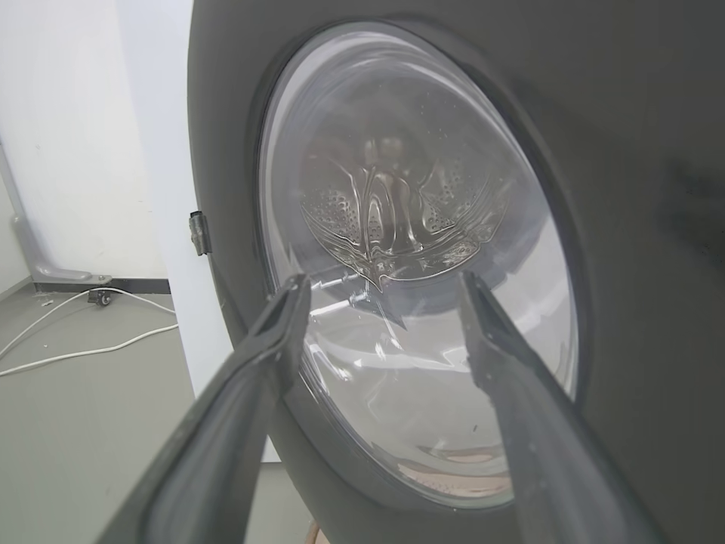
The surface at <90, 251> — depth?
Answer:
110.7 centimetres
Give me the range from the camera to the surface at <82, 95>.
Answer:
89.4 centimetres
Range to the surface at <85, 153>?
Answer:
96.4 centimetres
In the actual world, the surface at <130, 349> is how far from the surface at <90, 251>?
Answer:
36.9 centimetres
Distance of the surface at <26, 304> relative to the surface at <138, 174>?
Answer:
53.8 centimetres
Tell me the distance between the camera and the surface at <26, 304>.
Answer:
110.6 centimetres
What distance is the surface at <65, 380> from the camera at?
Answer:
85.0 centimetres
